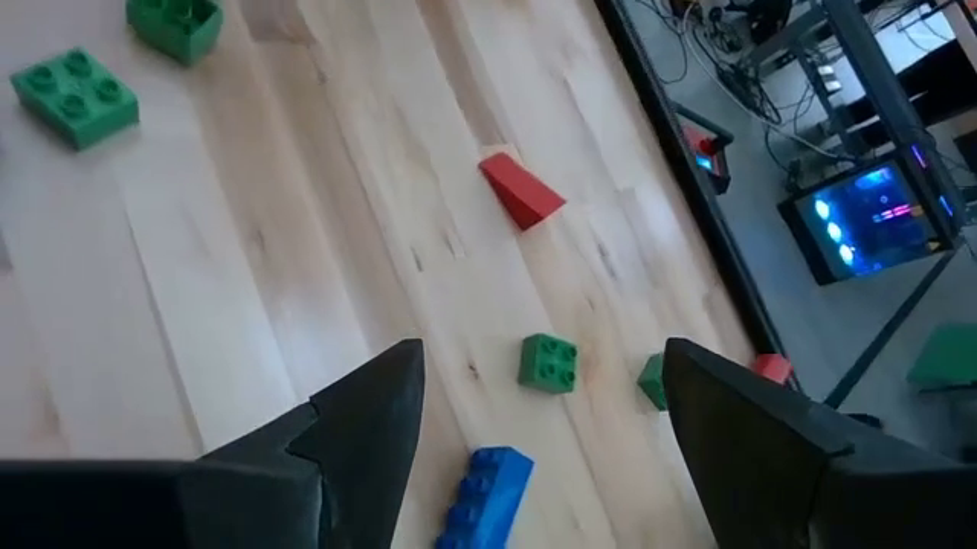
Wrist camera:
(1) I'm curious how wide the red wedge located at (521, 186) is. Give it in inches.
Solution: 1.3 inches.
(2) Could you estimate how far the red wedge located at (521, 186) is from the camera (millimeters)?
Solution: 361 millimeters.
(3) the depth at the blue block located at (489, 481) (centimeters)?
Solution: 26.3 centimeters.
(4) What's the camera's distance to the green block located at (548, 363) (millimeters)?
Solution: 316 millimeters.
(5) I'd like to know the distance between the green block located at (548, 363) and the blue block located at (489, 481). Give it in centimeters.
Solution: 8.4 centimeters.
